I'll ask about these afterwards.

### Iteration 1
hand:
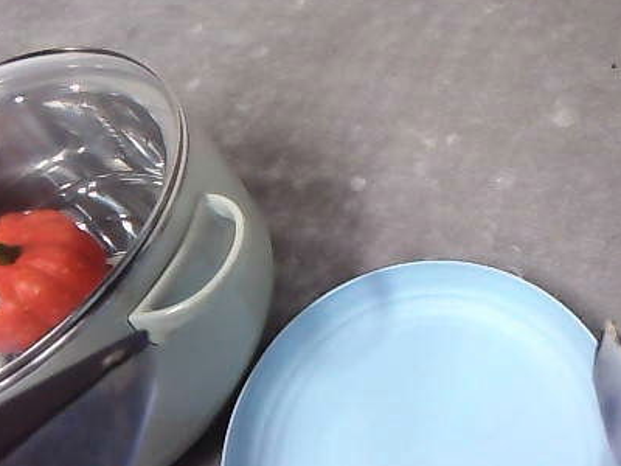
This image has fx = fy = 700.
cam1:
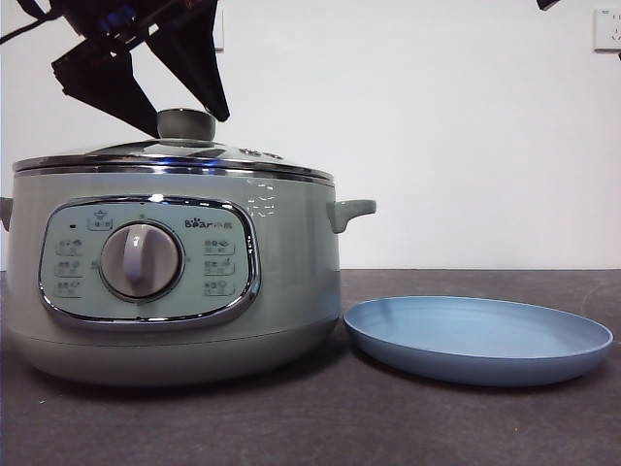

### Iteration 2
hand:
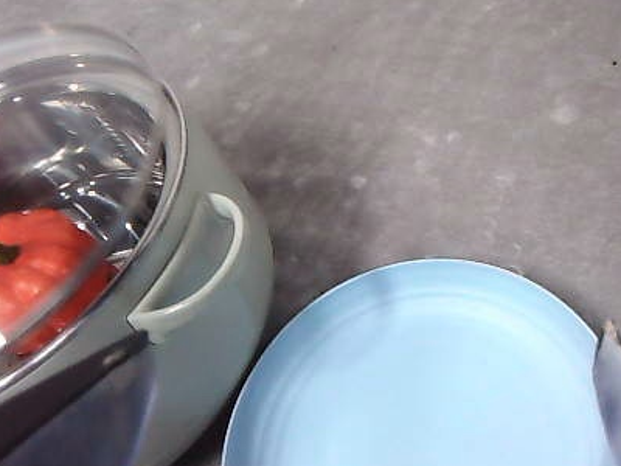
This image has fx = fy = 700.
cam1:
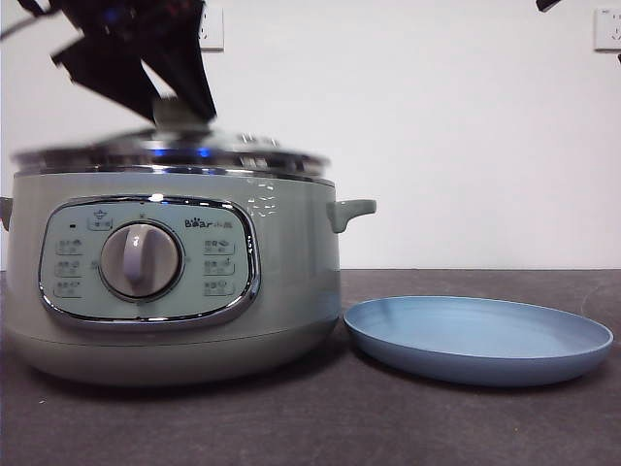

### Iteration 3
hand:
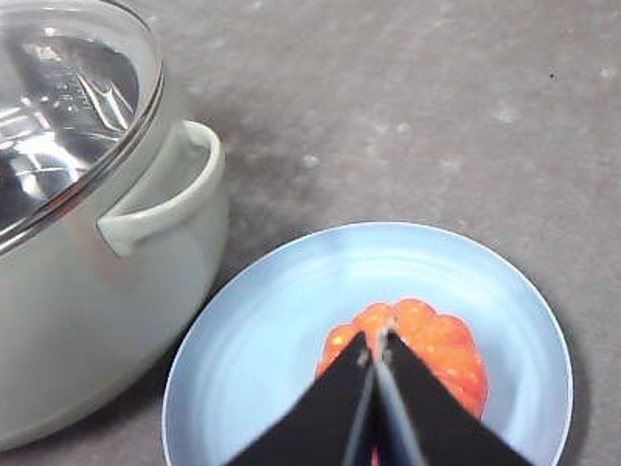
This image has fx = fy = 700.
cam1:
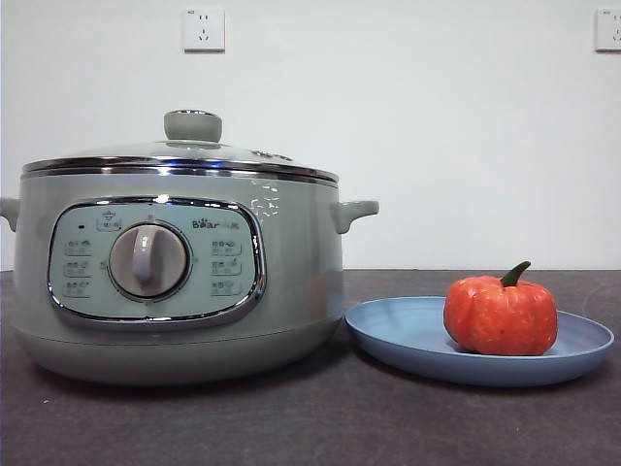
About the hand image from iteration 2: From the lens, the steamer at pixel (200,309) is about 0.30 m away.
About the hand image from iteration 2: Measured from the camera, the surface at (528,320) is 0.36 m away.
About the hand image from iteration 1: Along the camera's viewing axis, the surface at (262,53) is 0.60 m out.
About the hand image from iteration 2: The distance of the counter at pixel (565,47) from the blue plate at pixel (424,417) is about 0.29 m.
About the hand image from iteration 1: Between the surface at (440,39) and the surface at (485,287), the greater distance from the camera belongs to the surface at (440,39).
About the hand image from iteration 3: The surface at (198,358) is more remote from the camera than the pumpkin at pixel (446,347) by 0.07 m.
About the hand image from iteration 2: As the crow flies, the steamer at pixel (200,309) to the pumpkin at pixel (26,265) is 0.12 m.
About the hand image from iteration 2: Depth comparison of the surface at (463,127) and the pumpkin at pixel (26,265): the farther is the surface at (463,127).
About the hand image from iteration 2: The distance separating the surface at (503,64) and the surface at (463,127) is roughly 0.07 m.
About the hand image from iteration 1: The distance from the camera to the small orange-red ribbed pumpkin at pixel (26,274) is 0.37 m.
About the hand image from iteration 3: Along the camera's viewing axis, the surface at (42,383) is 0.33 m out.
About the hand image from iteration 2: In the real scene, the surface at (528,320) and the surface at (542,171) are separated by 0.11 m, point to point.
